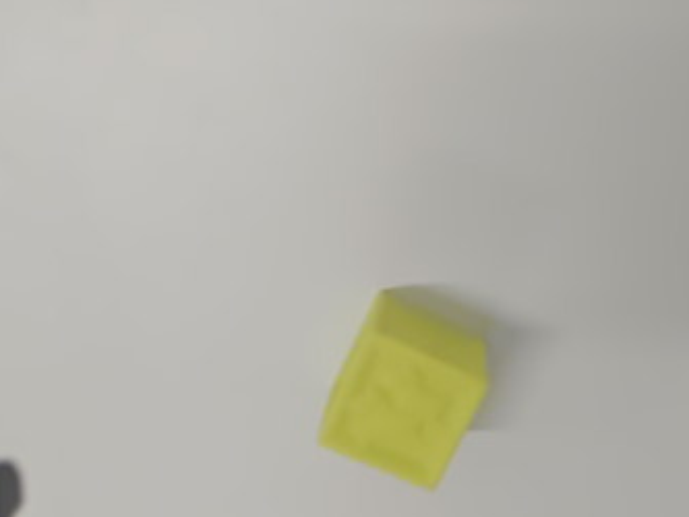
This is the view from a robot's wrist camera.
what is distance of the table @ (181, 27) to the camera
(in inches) From the viewpoint of this photo, the table @ (181, 27) is 17.6 inches away.
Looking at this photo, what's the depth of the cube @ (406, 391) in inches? The cube @ (406, 391) lies at roughly 16.9 inches from the camera.
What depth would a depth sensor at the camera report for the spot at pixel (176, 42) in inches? The camera is separated from the spot at pixel (176, 42) by 17.6 inches.
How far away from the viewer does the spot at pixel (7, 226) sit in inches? The range from the camera to the spot at pixel (7, 226) is 18.9 inches.
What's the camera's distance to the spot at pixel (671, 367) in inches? The distance from the camera to the spot at pixel (671, 367) comes out to 18.4 inches.
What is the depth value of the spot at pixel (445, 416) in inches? The spot at pixel (445, 416) sits 17.0 inches from the camera.
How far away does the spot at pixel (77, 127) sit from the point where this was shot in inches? The estimated depth of the spot at pixel (77, 127) from the camera is 18.3 inches.
